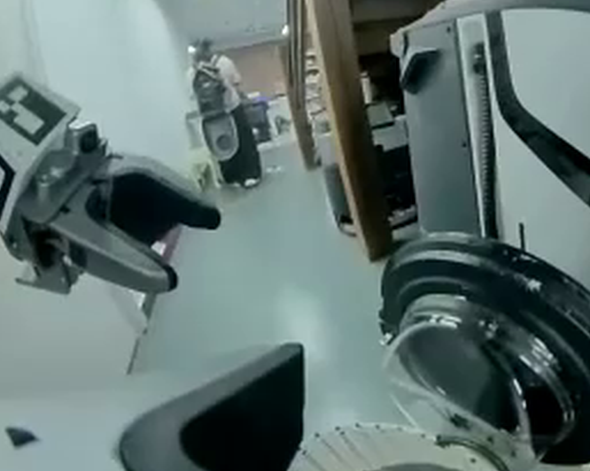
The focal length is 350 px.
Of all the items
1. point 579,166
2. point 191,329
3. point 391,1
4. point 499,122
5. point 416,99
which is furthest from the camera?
point 191,329

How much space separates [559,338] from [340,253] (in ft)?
5.668

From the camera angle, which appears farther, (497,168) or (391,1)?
(391,1)

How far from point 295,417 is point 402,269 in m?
0.464

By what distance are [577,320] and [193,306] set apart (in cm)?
193.9

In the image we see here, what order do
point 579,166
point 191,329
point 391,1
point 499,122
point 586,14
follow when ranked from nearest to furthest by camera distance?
point 586,14 → point 579,166 → point 499,122 → point 391,1 → point 191,329

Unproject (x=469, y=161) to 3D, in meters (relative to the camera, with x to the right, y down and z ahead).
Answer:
(0.361, -0.155, 0.655)

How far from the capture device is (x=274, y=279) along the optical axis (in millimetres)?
2019

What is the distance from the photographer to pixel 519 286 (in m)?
0.338

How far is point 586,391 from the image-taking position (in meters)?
0.310

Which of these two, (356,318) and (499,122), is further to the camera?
(356,318)

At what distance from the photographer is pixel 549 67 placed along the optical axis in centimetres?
40.5

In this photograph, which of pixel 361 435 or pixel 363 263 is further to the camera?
pixel 363 263

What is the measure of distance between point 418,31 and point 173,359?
1635 mm

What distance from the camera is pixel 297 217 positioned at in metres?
2.685

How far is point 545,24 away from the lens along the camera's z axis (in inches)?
14.95

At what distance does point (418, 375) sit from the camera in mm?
499

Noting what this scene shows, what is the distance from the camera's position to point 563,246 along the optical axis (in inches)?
19.91

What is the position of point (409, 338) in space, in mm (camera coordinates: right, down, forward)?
(157, 155, 484)

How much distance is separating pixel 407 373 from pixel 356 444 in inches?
7.17

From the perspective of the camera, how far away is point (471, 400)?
418 mm

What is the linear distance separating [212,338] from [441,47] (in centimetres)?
155.3

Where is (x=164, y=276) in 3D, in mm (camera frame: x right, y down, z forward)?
(-88, 28, 248)
